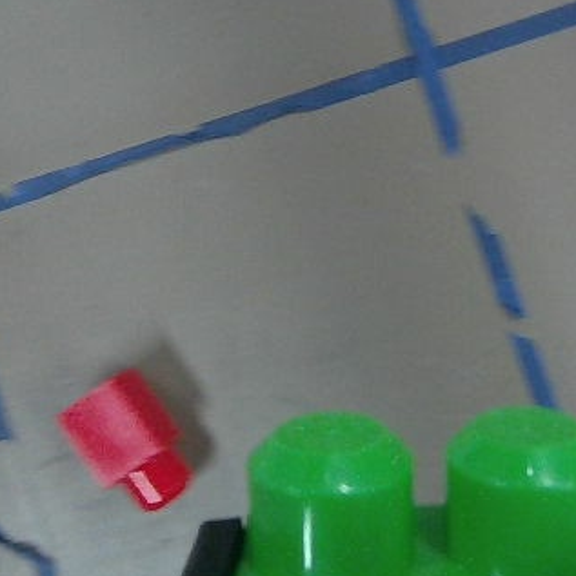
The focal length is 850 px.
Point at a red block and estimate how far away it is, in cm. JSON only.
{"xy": [119, 426], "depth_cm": 34.9}
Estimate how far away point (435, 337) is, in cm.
37.3
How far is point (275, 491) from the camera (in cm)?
12.5
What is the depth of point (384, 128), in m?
0.374
